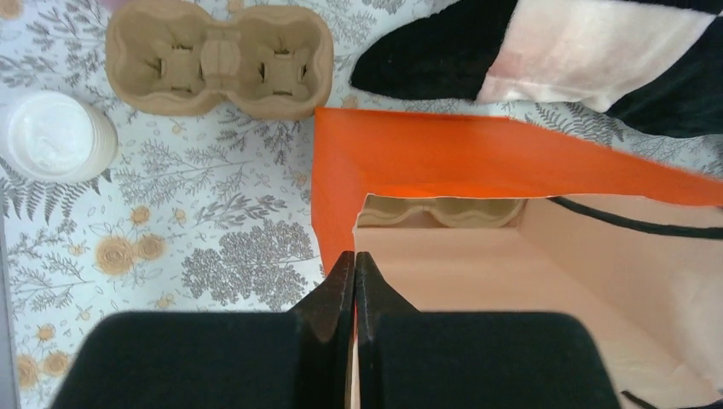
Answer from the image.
Q: what is distance of the surface at (x=587, y=374) to the camera
A: The depth is 3.1 cm.
Q: Compute the depth of the surface at (x=149, y=51) in camera coordinates.
A: 37.5 cm from the camera.
Q: Does the surface at (x=696, y=52) sit beyond the 10 cm mark from the camera? Answer yes or no.
A: Yes
